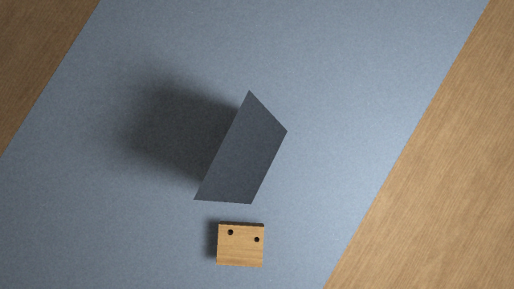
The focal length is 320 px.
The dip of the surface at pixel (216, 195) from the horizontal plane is 70°.
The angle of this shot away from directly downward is 3°.
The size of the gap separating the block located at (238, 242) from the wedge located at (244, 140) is 3.0cm.
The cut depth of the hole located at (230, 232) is 1.7cm.
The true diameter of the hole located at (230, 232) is 0.9cm.
